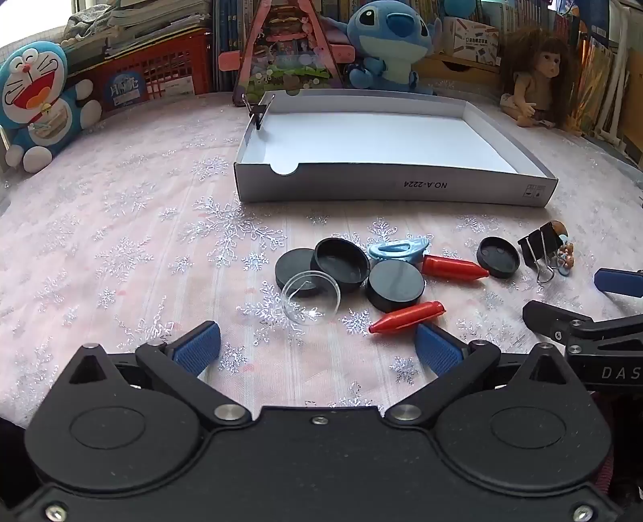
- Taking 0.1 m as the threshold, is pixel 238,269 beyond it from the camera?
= Yes
